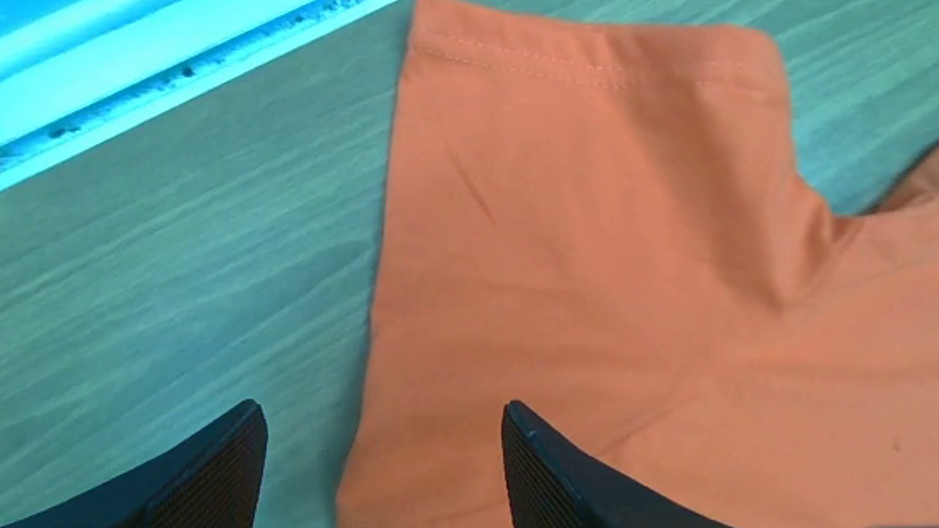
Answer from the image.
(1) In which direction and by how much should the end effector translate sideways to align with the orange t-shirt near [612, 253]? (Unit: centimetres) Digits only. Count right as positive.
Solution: +8
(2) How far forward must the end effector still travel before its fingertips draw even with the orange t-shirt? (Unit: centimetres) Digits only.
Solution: 9
